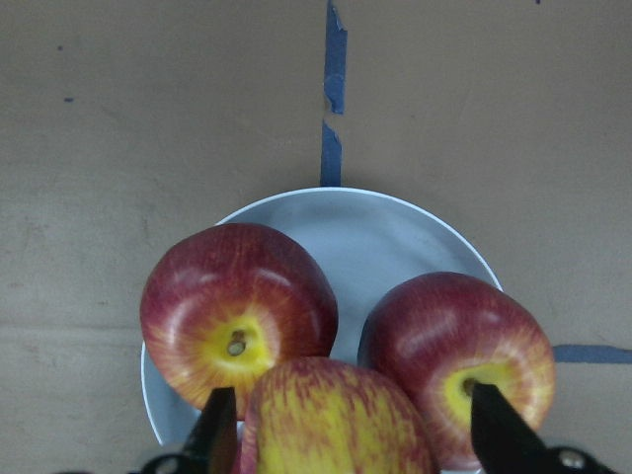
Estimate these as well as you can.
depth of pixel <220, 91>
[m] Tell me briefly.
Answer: Roughly 0.218 metres.
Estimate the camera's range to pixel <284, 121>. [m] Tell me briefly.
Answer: Estimated at 0.220 metres.
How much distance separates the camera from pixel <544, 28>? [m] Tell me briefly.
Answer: Approximately 0.215 metres.
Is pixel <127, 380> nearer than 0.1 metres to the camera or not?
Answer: no
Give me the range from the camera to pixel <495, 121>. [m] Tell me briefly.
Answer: Roughly 0.221 metres.
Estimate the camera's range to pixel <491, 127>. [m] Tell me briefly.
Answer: Looks like 0.222 metres.
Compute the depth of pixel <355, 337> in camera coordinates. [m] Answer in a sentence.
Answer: The depth is 0.234 metres.
